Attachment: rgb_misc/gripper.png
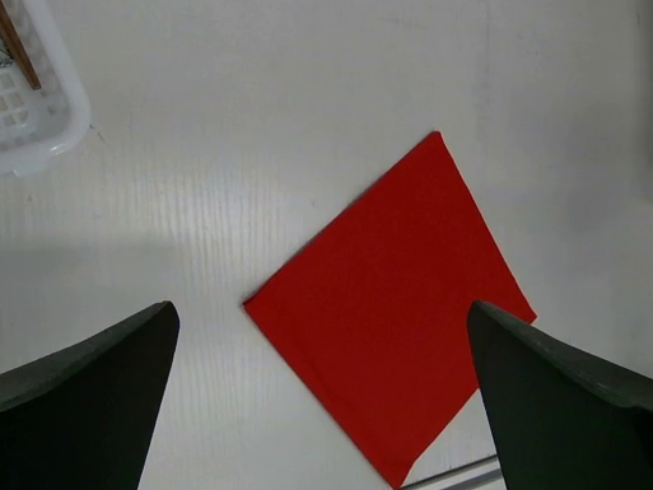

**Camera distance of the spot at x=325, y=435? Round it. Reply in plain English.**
As far as I can tell, the spot at x=325, y=435 is 36 cm from the camera.

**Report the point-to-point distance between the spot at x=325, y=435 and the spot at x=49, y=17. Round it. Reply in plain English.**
The segment joining the spot at x=325, y=435 and the spot at x=49, y=17 has a length of 30 cm.

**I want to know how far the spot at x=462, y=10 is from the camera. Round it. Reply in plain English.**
The distance between the lens and the spot at x=462, y=10 is 39 cm.

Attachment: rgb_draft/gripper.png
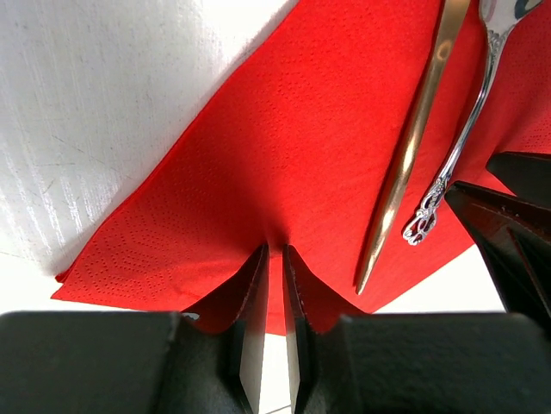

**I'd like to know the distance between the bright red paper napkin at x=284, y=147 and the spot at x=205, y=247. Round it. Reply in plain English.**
A string stretched from the bright red paper napkin at x=284, y=147 to the spot at x=205, y=247 would measure 5 cm.

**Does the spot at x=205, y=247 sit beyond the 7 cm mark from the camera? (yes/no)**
Yes.

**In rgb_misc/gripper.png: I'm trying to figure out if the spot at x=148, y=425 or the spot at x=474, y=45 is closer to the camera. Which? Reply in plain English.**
Comparing how far the spot at x=148, y=425 and the spot at x=474, y=45 are from the camera, the nearer is the spot at x=148, y=425.

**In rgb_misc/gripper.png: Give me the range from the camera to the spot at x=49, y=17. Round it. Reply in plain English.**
The estimated depth of the spot at x=49, y=17 from the camera is 22 cm.

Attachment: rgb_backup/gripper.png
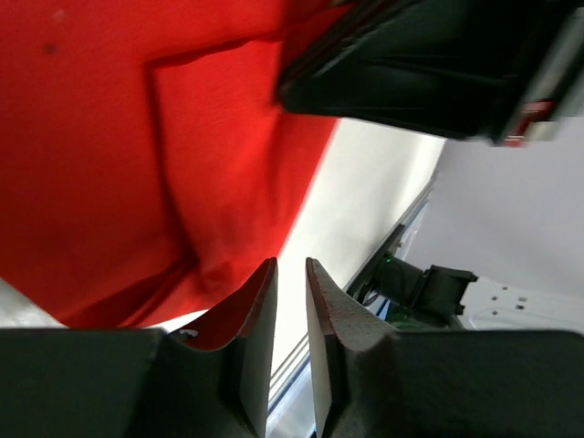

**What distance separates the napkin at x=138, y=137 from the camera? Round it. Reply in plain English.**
From the lens, the napkin at x=138, y=137 is about 10 cm away.

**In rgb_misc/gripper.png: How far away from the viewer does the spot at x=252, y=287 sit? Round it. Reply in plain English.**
The distance between the camera and the spot at x=252, y=287 comes out to 32 cm.

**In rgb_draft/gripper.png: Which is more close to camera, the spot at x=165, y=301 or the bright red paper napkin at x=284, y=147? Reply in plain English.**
Checking the spot at x=165, y=301 against the bright red paper napkin at x=284, y=147, the one with less depth is the bright red paper napkin at x=284, y=147.

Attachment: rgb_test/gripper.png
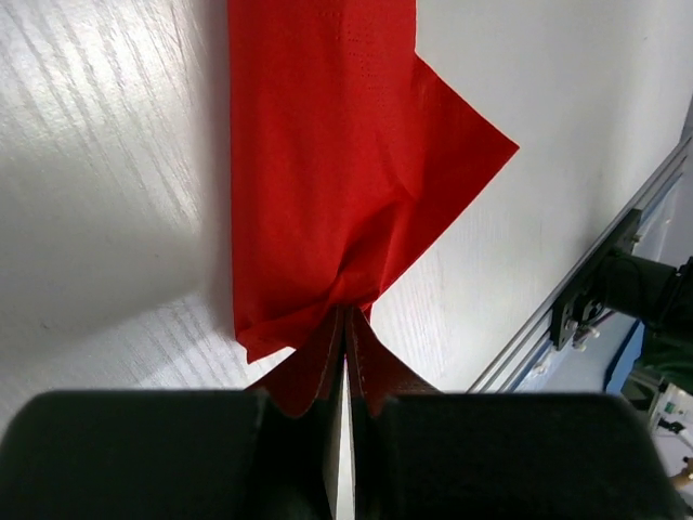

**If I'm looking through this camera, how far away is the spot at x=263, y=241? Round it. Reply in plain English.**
Measured from the camera, the spot at x=263, y=241 is 14 cm away.

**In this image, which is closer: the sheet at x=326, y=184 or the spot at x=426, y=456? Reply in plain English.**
Between the sheet at x=326, y=184 and the spot at x=426, y=456, the one that comes first in depth is the spot at x=426, y=456.

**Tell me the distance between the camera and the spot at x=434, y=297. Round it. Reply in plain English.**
As far as I can tell, the spot at x=434, y=297 is 25 cm from the camera.

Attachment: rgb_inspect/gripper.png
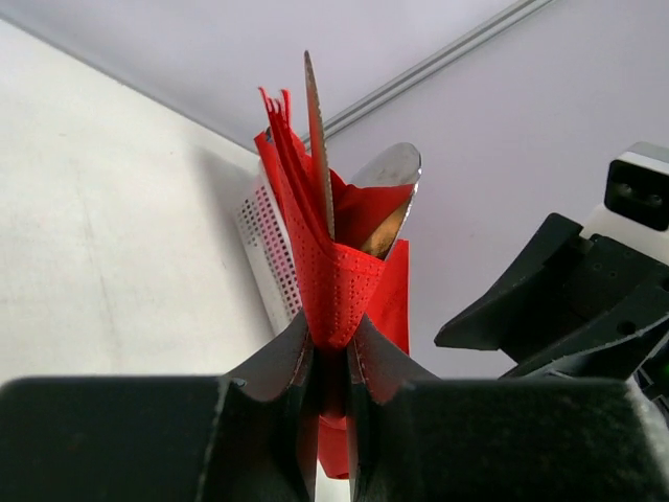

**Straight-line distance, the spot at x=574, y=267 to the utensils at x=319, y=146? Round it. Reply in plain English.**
As the crow flies, the spot at x=574, y=267 to the utensils at x=319, y=146 is 24 cm.

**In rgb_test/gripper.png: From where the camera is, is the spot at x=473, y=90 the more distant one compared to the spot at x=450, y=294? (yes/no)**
No.

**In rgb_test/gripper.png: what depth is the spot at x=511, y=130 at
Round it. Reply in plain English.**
The depth of the spot at x=511, y=130 is 24 cm.

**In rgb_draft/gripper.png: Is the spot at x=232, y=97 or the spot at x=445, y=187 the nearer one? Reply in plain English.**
Out of the spot at x=232, y=97 and the spot at x=445, y=187, closest to the camera is the spot at x=232, y=97.

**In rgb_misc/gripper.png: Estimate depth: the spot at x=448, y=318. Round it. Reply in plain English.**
Measured from the camera, the spot at x=448, y=318 is 40 cm away.

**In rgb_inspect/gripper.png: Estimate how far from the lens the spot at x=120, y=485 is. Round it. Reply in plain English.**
The range from the camera to the spot at x=120, y=485 is 3 cm.

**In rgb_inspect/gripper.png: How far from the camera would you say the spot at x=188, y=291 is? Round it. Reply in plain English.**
The spot at x=188, y=291 is at a depth of 53 cm.

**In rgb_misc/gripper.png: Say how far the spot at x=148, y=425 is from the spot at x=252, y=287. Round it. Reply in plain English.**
The spot at x=148, y=425 and the spot at x=252, y=287 are 20 cm apart.

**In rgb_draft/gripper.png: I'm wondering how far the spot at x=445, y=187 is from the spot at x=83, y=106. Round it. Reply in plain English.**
The spot at x=445, y=187 lies at a distance from the spot at x=83, y=106 of about 16 cm.

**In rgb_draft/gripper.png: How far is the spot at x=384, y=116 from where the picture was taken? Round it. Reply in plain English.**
The distance between the lens and the spot at x=384, y=116 is 12 cm.

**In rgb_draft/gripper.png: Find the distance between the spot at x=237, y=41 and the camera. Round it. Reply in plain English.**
The distance between the lens and the spot at x=237, y=41 is 9 cm.

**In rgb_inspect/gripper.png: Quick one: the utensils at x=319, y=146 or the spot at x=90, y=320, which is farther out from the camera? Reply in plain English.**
From the camera's viewpoint, the farther of the spot at x=90, y=320 and the utensils at x=319, y=146 is the spot at x=90, y=320.

